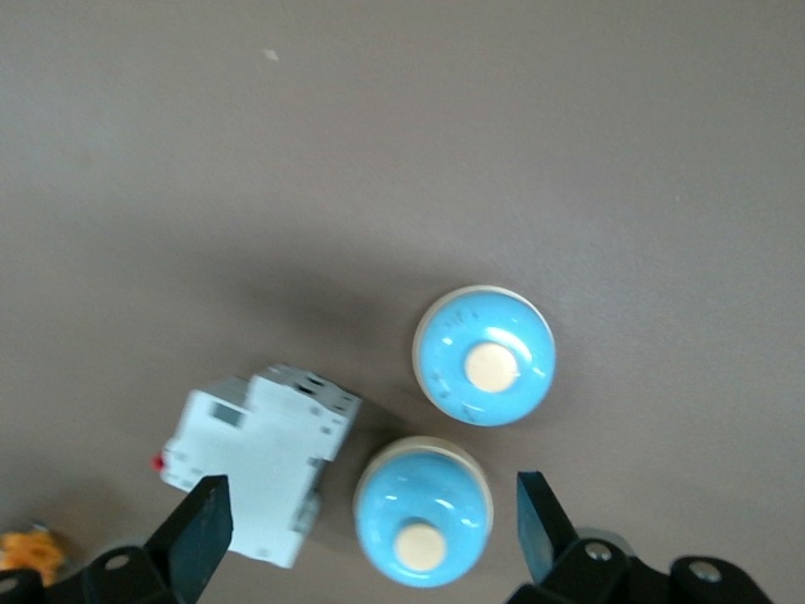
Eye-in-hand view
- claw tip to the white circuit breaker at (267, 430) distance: 2.6 inches
